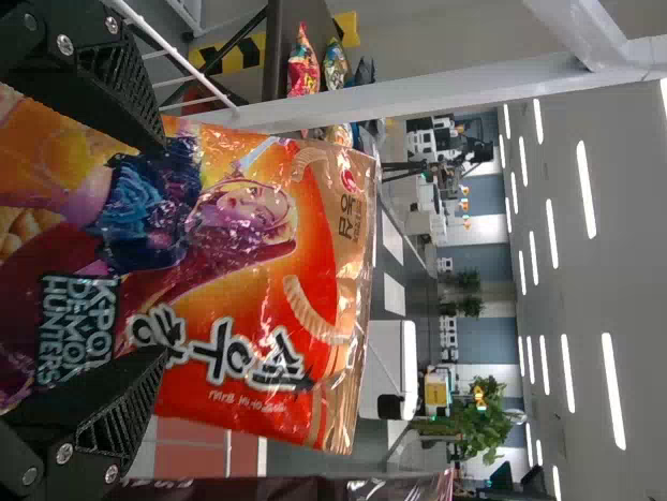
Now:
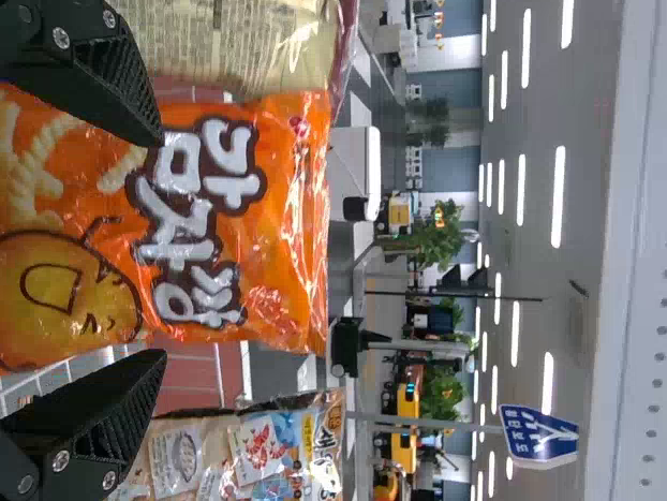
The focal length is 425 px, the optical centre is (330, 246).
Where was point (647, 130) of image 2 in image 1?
out of view
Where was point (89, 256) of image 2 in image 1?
out of view
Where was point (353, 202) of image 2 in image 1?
[388, 400]
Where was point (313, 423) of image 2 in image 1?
out of view
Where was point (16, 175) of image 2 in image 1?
out of view
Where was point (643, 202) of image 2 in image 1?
out of view
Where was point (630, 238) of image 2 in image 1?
out of view
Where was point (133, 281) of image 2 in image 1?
out of view
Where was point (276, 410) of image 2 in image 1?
out of view
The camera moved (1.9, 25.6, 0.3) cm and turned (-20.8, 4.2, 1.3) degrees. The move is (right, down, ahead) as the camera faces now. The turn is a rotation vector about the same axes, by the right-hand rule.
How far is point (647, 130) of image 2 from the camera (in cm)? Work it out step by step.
In image 1: out of view, so can't triangulate
Depth by eye ≈ 21.6 cm
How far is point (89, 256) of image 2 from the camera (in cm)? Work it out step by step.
In image 1: out of view, so can't triangulate
Depth by eye ≈ 20.3 cm
